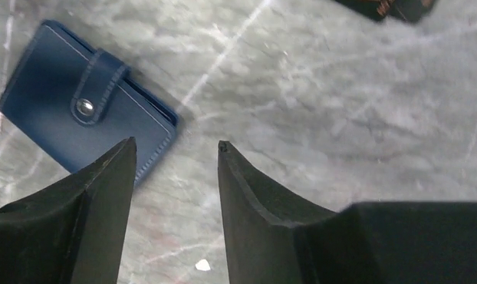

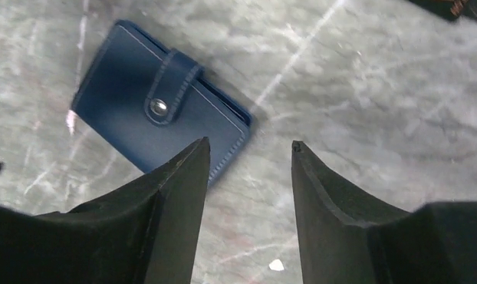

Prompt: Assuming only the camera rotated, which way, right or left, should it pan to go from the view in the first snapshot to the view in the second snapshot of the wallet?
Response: Left

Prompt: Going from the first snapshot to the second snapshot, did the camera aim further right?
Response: No

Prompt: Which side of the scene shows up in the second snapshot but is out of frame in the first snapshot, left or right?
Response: Left

